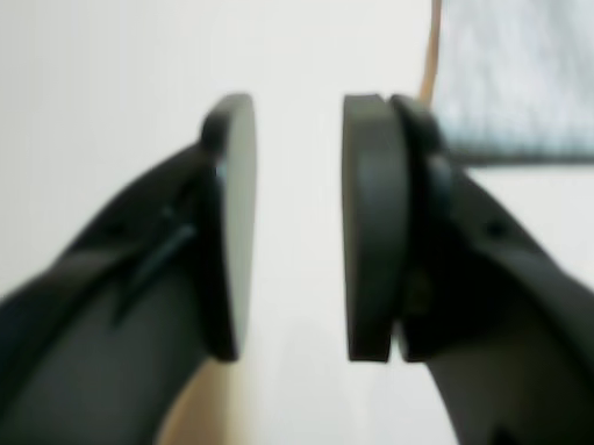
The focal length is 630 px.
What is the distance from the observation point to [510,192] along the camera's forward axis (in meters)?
0.165

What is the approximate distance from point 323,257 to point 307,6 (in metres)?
0.094

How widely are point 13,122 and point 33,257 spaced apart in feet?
0.208

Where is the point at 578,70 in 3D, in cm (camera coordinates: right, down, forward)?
(7.9, -4.3, 17.2)

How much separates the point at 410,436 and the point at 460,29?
0.119 metres

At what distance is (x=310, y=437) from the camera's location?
0.160m

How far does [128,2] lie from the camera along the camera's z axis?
0.252m

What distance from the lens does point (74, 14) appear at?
0.856 ft

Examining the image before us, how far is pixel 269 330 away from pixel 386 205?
0.301 feet

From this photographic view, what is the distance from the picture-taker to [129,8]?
25.1cm

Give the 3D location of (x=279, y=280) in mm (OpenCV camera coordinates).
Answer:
(-5, 16, 180)

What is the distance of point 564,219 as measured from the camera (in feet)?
0.516

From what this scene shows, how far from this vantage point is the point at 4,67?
0.263 metres

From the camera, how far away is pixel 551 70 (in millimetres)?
174

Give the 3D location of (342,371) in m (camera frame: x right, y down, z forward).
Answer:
(0.012, 0.037, 0.164)

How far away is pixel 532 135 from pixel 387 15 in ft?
0.216

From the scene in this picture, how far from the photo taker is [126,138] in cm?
22.2
